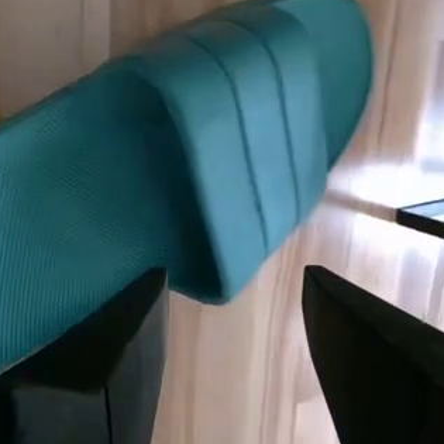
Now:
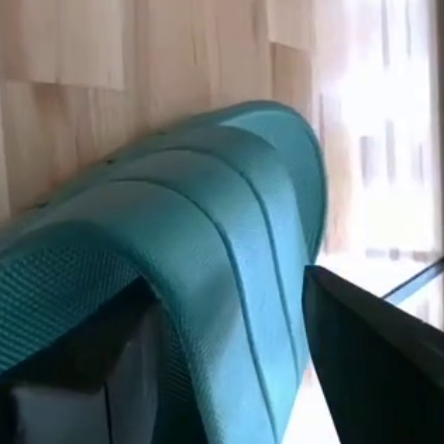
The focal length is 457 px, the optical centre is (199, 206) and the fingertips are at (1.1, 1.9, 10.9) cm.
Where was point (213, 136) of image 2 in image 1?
[255, 12]
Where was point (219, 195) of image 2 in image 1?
[238, 58]
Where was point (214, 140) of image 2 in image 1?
[253, 16]
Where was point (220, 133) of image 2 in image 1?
[263, 10]
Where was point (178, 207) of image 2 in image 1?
[200, 61]
